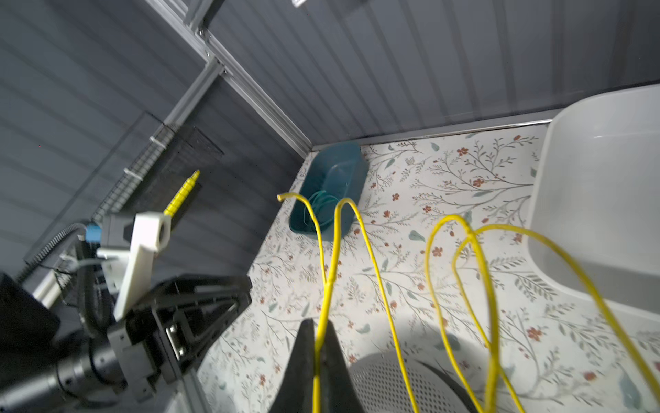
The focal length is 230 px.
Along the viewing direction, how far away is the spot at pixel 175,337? Roughly 20.1 cm from the viewpoint.
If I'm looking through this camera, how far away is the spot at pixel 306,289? That's 52.8 cm.
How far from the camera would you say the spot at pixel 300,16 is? 45.8 cm from the camera.
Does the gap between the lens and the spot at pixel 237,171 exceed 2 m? no
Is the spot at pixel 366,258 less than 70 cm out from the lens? yes
